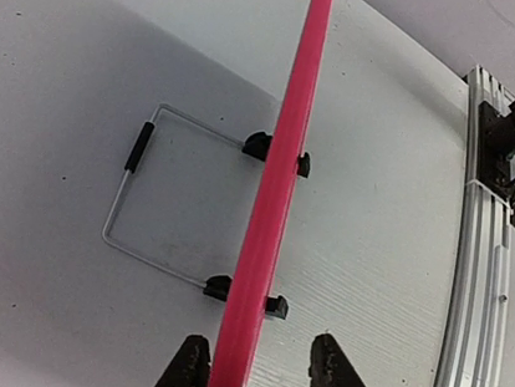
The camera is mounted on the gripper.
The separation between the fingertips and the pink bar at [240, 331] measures 1.7 centimeters.
